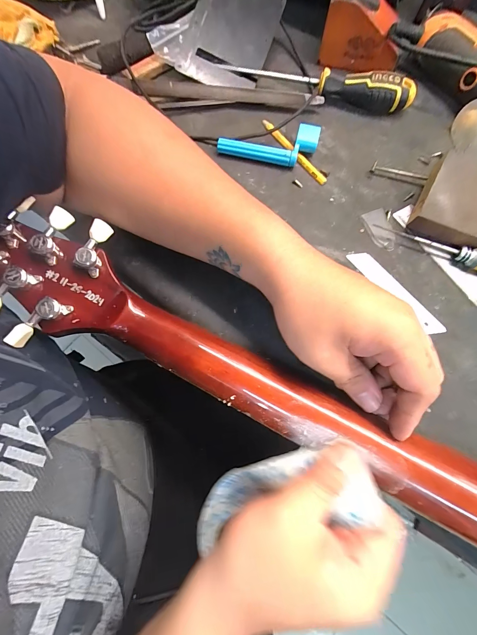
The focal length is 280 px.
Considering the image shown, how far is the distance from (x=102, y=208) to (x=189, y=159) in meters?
0.09

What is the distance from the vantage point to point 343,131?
0.33m

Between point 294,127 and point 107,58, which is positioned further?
point 107,58

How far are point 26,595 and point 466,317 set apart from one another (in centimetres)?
40.5

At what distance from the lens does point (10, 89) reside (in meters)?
0.19

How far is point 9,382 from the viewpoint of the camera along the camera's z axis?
0.18m

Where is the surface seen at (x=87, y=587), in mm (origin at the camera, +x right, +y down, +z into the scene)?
(-119, 213, 221)

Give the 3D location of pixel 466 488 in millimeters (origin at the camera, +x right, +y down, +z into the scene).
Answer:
(158, 118, 194)

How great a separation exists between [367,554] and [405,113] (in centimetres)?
43.3

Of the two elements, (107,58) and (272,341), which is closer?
(272,341)

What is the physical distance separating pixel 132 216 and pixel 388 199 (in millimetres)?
258

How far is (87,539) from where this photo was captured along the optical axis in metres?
0.23

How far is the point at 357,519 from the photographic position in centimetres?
18.1

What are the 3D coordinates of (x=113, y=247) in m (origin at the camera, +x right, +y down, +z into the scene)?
(-0.121, -0.068, 0.271)

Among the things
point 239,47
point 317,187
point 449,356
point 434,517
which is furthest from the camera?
point 239,47

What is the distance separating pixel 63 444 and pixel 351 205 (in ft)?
1.14

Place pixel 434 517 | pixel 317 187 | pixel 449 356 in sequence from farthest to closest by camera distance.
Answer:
pixel 317 187
pixel 449 356
pixel 434 517

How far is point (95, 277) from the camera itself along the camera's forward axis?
240mm

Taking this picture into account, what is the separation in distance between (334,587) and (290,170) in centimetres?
34.9

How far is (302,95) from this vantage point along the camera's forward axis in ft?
1.06

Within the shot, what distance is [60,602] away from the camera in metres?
0.20

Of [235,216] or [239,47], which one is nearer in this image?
[235,216]

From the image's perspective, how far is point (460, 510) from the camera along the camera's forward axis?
195mm
